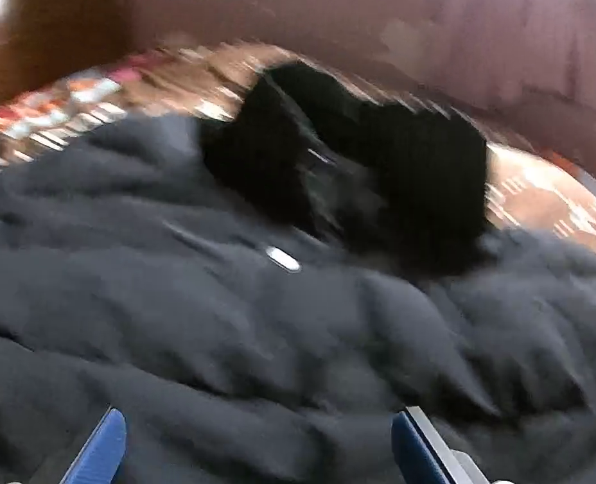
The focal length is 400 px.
Operator: Which one is less deep in the scene, the rumpled jacket located at [201, 347] or the point at [220, 181]? Answer in JSON.
Robot: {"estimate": "rumpled jacket located at [201, 347]"}
Operator: Which one is less deep in the scene, the point at [519, 83] or the point at [38, 351]? Answer in JSON.
Robot: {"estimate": "point at [38, 351]"}
Operator: Which one is less deep in the scene, the point at [141, 367] or the point at [69, 243]? Answer in JSON.
Robot: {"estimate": "point at [141, 367]"}
Operator: Which one is less deep in the scene, the point at [170, 450] or the point at [26, 78]? Answer in JSON.
Robot: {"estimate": "point at [170, 450]"}
Operator: Taking depth into account, what's the distance between the point at [220, 181] and the rumpled jacket located at [201, 347]? Give it in meters. Answer in JSON.
Robot: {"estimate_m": 0.17}
Operator: How far is the point at [519, 83] to the point at [170, 450]? Give it in meters. Answer in JSON.
Robot: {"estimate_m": 0.95}
